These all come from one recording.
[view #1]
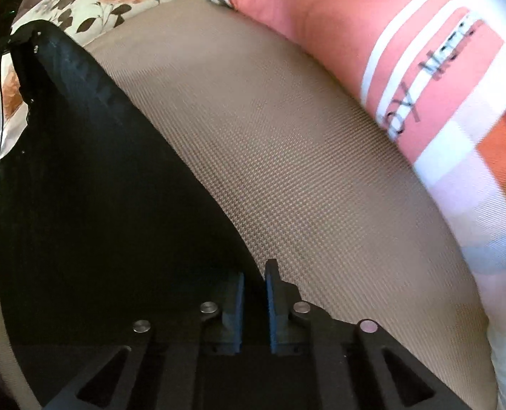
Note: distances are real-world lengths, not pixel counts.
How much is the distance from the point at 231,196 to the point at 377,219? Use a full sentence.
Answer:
distance from the point at 231,196 to the point at 377,219 is roughly 12.7 cm
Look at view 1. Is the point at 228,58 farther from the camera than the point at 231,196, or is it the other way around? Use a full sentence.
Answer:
Of the point at 228,58 and the point at 231,196, the more distant from the viewpoint is the point at 228,58.
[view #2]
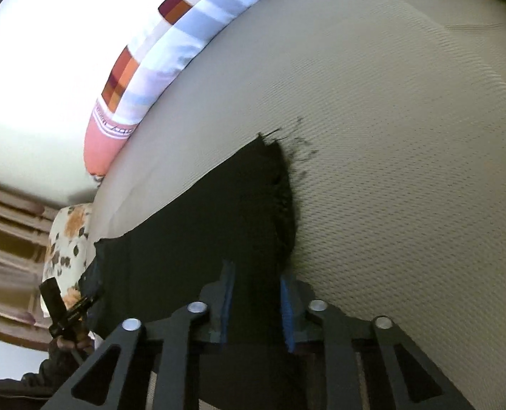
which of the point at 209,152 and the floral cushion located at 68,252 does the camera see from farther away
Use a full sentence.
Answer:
Of the point at 209,152 and the floral cushion located at 68,252, the camera is farther from the floral cushion located at 68,252.
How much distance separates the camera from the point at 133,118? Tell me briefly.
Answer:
The point at 133,118 sits 47.7 cm from the camera.
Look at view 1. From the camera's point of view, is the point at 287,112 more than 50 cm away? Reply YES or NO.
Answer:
NO
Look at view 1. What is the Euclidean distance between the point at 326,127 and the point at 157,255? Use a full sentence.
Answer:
A string stretched from the point at 326,127 to the point at 157,255 would measure 18.9 cm.
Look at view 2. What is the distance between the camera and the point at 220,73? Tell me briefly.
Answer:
The depth of the point at 220,73 is 25.0 cm.
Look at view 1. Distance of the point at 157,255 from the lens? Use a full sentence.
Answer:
From where the picture was taken, the point at 157,255 is about 15.0 cm away.
